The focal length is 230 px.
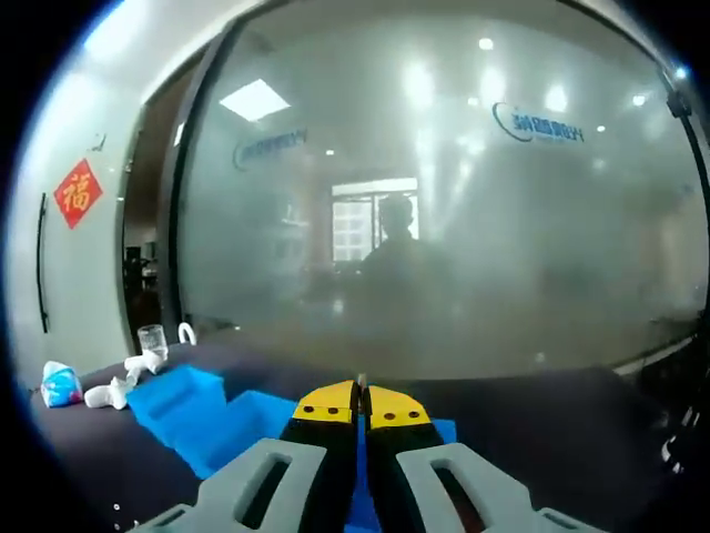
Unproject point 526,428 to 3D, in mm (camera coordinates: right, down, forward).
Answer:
(227, 220, 225)

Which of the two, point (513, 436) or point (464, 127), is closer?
point (513, 436)

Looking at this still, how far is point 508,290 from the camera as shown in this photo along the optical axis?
385 mm

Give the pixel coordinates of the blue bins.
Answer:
[183,409]

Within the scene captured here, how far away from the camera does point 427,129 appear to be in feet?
1.282

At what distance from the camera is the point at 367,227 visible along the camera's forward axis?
44.0cm

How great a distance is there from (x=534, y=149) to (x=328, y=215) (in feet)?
1.483

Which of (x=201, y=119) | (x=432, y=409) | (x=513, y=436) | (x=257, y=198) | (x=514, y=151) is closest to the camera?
(x=513, y=436)

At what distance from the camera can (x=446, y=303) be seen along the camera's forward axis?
418 millimetres

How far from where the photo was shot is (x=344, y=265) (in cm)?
46.0

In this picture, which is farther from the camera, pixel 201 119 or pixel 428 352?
pixel 201 119

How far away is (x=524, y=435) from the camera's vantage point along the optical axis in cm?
21.1

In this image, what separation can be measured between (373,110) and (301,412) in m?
0.523

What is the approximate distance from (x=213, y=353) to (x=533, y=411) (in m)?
0.719

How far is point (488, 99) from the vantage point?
0.347 m

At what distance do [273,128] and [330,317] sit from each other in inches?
18.94

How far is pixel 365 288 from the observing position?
45.3 cm

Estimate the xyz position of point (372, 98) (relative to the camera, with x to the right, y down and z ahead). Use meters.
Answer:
(0.009, -0.383, 0.408)
